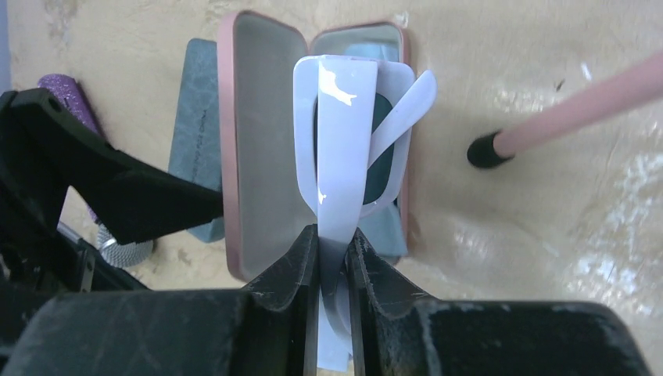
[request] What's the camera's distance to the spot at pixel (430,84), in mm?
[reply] ~111 millimetres
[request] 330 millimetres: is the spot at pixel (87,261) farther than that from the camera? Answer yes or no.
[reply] no
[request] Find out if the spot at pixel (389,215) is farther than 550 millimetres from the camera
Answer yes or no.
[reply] no
